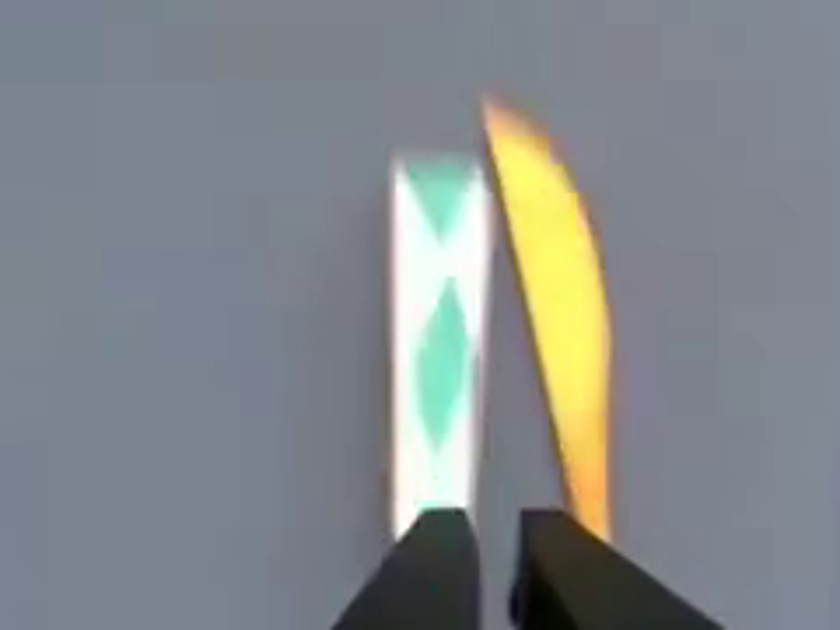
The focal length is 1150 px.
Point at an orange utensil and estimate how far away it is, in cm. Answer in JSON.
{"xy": [547, 271], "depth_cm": 19.5}
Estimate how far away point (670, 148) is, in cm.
19.9
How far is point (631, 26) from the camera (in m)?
0.198
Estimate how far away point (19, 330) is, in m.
0.187
